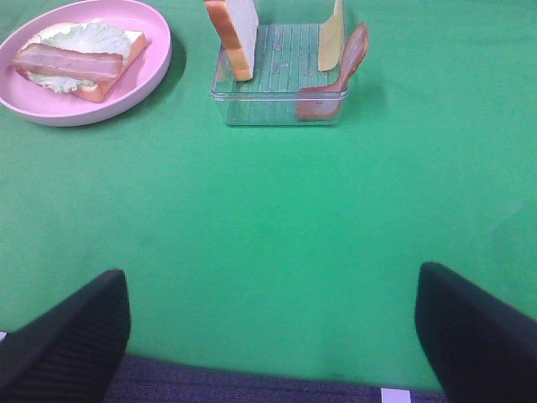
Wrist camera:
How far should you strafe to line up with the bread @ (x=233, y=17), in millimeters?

Left by 27 mm

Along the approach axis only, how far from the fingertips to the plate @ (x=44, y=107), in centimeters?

Around 37.0 cm

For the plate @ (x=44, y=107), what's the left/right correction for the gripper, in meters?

Left by 0.239 m

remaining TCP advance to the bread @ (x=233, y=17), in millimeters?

Around 350 mm

